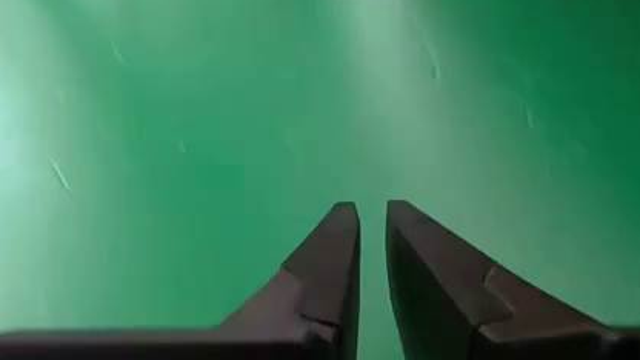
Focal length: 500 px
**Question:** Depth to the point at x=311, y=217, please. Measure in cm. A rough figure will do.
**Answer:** 19 cm

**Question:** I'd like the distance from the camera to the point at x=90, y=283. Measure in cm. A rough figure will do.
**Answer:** 20 cm

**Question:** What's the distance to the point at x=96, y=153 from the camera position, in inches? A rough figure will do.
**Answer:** 9 in

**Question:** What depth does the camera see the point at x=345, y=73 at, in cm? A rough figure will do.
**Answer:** 22 cm

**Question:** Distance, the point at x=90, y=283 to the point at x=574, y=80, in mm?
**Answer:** 204 mm

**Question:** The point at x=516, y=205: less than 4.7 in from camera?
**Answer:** No

